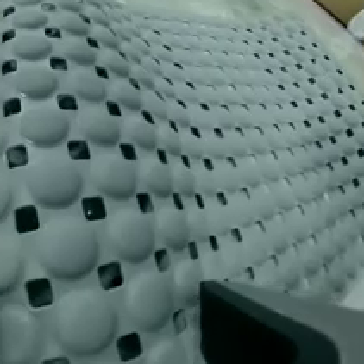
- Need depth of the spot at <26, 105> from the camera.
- I'd estimate 3.8 in.
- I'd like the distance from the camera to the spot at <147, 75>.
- Somewhere near 6.1 in.
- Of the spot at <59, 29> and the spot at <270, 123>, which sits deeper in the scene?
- The spot at <270, 123> lies farther out.
